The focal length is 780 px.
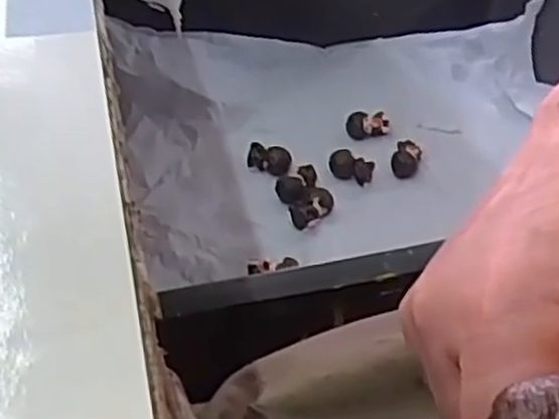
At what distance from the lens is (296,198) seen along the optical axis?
650mm

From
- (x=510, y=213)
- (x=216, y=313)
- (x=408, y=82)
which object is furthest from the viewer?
(x=408, y=82)

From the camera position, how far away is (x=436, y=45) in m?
0.774

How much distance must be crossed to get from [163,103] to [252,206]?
0.136 m

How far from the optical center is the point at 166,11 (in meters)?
0.723

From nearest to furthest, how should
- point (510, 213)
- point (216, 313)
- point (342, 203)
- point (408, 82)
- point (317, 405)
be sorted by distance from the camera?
point (510, 213), point (317, 405), point (216, 313), point (342, 203), point (408, 82)

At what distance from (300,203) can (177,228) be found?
102 millimetres

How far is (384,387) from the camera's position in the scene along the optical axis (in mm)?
301

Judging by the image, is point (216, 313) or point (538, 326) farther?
point (216, 313)

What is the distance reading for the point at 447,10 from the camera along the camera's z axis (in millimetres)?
791

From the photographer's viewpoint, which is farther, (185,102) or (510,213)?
(185,102)

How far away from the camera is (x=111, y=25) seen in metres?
0.707

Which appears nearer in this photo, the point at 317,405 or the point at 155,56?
the point at 317,405

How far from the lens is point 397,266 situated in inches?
17.34

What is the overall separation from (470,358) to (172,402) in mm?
70

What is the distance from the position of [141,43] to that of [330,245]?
25.6 cm

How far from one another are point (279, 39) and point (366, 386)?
1.749 feet

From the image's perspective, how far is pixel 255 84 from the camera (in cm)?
74.2

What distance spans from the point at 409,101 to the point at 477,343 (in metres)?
0.581

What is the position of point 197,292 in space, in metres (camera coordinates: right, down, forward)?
(-0.044, 0.045, 0.423)

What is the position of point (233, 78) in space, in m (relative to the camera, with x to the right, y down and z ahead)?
(-0.044, -0.124, 0.738)

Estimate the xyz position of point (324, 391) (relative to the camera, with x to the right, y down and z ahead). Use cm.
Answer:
(1.7, 6.9, 29.6)

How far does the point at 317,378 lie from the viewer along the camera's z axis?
0.299 m
